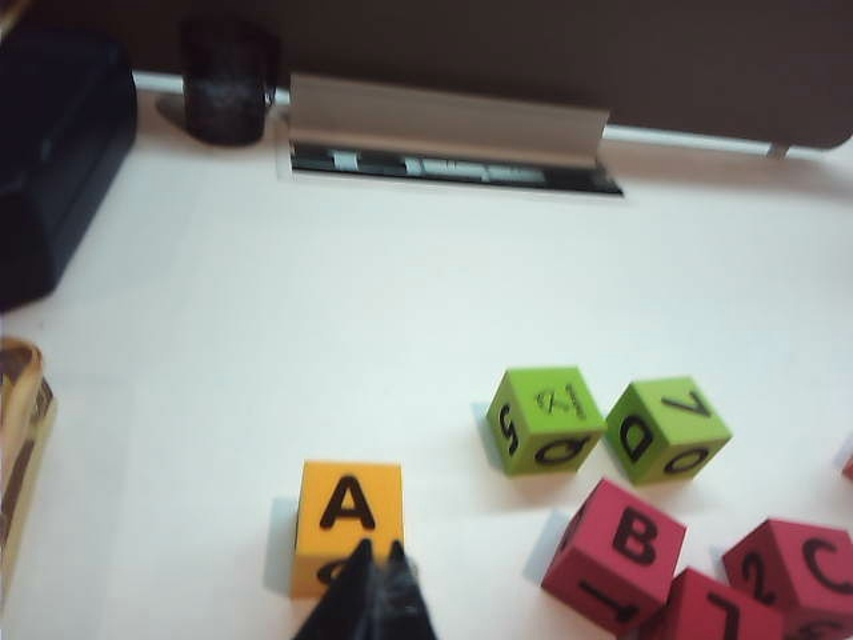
Split the photo with one vertical cut so the yellow-orange block located at (351, 500) and the lime-green cube located at (547, 420) land in different parts: is the lime-green cube located at (547, 420) in the right or left part? Right
If the lime-green cube located at (547, 420) were slid straight toward the yellow-orange block located at (351, 500), would it move right or left across the image? Left
